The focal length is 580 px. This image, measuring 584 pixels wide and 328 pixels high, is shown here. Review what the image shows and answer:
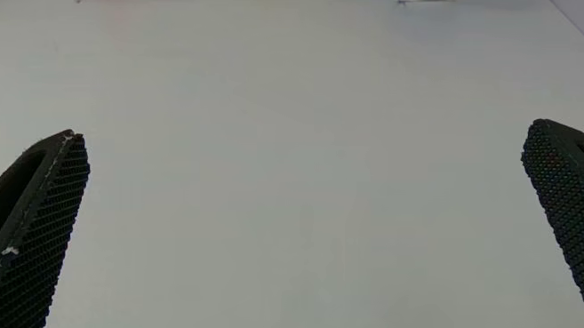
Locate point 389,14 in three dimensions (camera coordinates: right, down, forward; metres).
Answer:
(0.083, -0.128, 0.504)

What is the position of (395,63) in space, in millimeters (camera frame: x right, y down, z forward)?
(76, -75, 437)

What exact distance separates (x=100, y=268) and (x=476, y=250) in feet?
0.60

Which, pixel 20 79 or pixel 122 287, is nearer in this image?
pixel 122 287

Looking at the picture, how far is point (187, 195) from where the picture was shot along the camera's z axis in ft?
1.05

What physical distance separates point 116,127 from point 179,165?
0.203 feet

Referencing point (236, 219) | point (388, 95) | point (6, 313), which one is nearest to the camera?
point (6, 313)

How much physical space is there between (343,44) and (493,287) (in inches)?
9.82

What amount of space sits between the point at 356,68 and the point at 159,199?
0.19 meters

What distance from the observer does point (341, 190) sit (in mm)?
323

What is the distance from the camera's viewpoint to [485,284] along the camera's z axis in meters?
0.27

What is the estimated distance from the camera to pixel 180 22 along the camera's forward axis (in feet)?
1.61

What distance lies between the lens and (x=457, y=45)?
460 millimetres

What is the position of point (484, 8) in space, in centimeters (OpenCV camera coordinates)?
(16.7, -13.5, 51.4)

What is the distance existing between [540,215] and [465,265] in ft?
0.19

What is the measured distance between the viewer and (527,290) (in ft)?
0.89

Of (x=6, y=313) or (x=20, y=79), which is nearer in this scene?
(x=6, y=313)

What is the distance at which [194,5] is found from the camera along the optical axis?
0.52m

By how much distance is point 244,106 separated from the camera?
390mm

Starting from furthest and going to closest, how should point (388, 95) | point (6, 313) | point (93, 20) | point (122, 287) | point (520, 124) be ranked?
point (93, 20)
point (388, 95)
point (520, 124)
point (122, 287)
point (6, 313)

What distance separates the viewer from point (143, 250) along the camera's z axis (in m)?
0.29

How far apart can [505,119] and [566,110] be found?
4.4 cm
